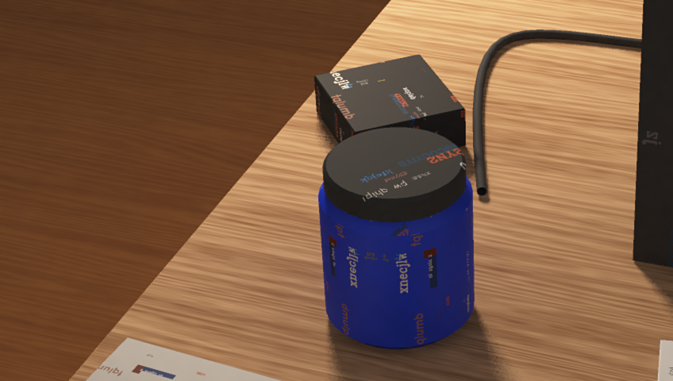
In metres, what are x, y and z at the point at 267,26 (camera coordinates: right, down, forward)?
(-0.117, -0.278, 3.144)

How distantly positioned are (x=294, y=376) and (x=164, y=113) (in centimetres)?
193.8

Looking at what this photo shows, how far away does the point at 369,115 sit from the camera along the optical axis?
46.35 inches

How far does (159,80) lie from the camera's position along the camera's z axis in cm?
300.2

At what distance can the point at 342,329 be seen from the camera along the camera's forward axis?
101.9 cm

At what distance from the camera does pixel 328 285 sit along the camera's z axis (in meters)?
1.016

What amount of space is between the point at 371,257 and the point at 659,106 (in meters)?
0.182

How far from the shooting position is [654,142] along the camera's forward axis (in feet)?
3.372

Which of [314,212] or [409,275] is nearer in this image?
[409,275]

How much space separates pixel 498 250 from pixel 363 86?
17.5 centimetres

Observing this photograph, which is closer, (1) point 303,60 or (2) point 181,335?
(2) point 181,335

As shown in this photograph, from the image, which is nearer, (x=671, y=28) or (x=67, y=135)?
(x=671, y=28)

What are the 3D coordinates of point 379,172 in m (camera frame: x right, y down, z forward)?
(0.023, -0.009, 0.984)

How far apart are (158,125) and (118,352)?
1.964 meters

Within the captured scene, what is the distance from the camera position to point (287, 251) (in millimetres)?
1102

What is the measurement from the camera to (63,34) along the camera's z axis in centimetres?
315.9

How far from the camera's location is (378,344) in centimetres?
100.8
